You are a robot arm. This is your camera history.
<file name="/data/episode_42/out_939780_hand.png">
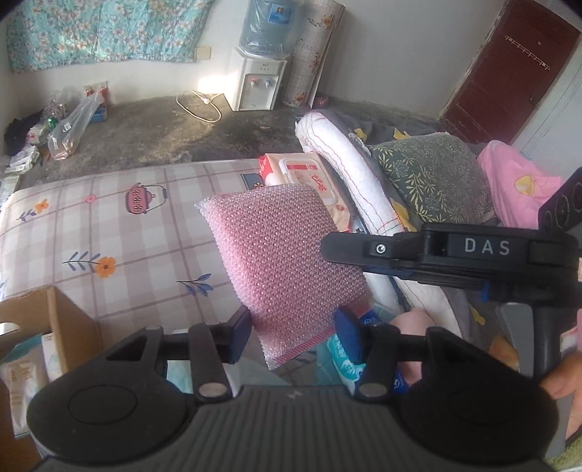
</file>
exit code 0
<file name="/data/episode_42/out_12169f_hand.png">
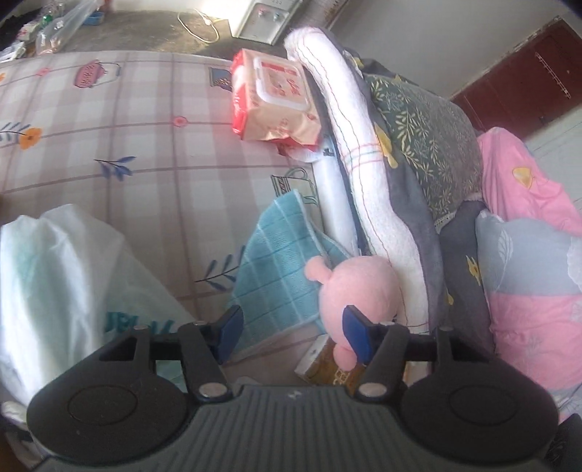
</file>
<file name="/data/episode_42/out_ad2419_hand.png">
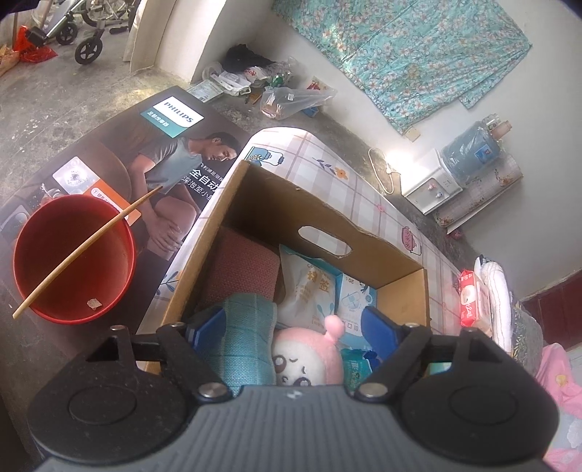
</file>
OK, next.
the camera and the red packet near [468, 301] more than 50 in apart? no
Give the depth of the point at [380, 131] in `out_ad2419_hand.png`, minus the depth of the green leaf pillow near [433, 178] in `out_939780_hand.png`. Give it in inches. 47.3 in
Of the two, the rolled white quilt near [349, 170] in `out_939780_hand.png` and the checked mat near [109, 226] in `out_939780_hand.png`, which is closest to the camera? the checked mat
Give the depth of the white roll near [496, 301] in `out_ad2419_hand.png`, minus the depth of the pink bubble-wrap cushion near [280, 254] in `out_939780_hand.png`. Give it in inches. 17.9 in
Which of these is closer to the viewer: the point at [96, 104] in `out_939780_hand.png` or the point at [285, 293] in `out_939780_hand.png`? the point at [285, 293] in `out_939780_hand.png`
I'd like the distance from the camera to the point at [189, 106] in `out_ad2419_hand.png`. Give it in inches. 19.8 in
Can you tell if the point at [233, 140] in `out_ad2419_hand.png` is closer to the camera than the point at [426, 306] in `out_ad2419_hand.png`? no
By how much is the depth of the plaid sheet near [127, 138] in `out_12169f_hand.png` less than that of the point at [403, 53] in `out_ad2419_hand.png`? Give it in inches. 37.2 in
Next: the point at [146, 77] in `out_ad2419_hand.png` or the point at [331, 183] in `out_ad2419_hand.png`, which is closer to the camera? the point at [331, 183] in `out_ad2419_hand.png`
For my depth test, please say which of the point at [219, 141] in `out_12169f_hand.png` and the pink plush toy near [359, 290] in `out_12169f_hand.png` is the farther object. the point at [219, 141] in `out_12169f_hand.png`
